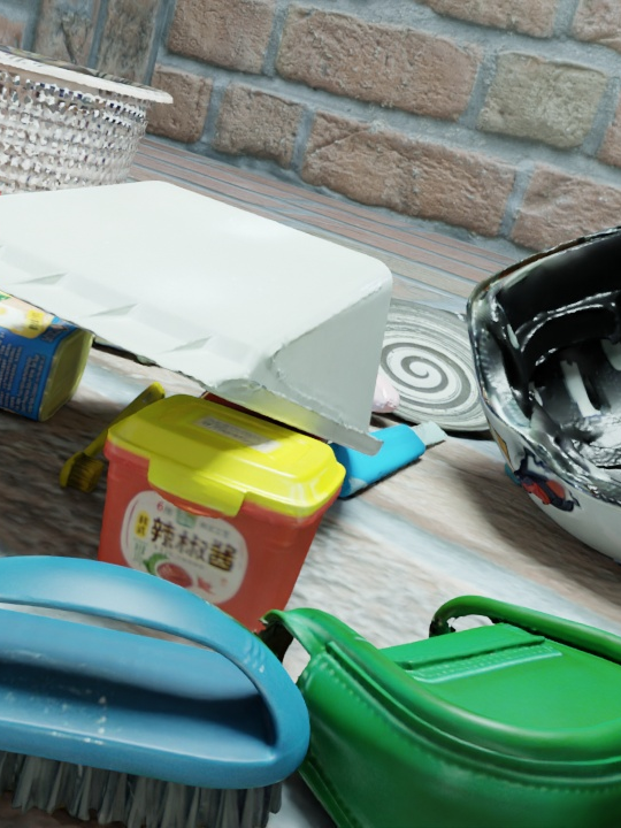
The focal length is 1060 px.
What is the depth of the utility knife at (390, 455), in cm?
72.1
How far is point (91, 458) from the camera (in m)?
0.608
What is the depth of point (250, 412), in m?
0.693
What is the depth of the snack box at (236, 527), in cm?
44.4
